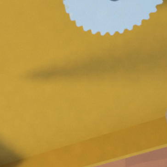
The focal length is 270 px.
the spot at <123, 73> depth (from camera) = 146 millimetres
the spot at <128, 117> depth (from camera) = 181 millimetres
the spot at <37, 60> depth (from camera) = 129 millimetres
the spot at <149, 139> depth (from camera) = 181 millimetres
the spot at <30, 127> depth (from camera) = 173 millimetres
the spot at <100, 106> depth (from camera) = 167 millimetres
